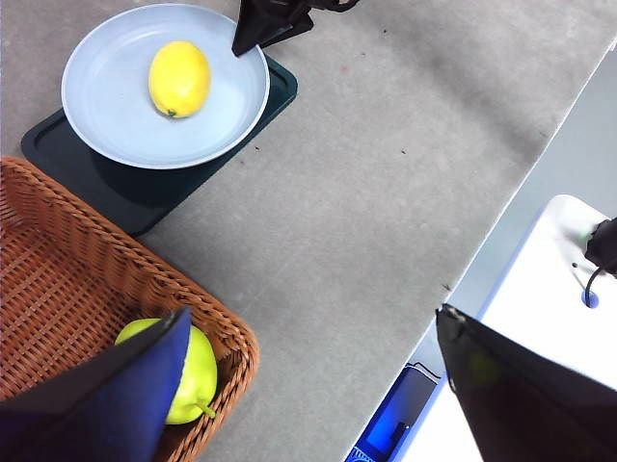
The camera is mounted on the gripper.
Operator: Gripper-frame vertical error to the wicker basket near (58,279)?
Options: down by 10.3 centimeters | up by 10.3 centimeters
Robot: down by 10.3 centimeters
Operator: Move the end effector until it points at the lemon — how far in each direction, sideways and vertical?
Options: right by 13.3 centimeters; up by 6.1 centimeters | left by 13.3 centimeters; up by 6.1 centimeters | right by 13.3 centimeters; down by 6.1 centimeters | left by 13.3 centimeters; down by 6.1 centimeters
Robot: left by 13.3 centimeters; up by 6.1 centimeters
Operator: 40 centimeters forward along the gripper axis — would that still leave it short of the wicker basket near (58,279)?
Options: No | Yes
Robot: No
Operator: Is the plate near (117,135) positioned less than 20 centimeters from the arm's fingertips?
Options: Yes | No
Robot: No
